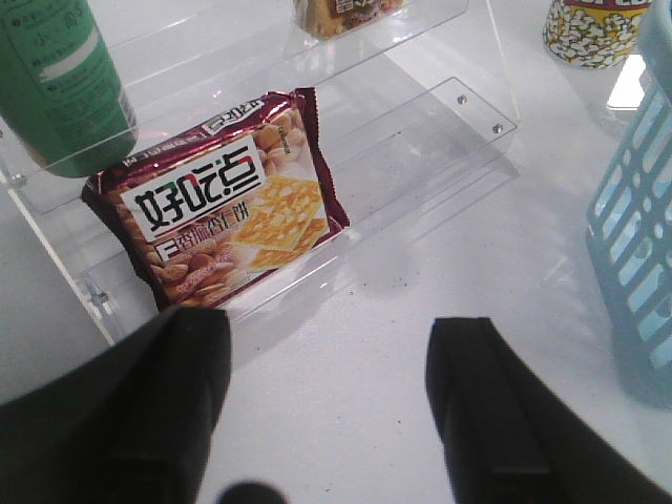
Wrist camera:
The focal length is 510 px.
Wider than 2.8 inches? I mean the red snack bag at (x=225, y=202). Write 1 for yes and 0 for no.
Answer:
1
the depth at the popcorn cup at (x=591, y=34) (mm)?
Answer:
approx. 490 millimetres
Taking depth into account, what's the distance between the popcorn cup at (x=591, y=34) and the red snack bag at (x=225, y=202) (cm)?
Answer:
approx. 39.3 centimetres
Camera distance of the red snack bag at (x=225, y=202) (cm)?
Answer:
approx. 31.3 centimetres
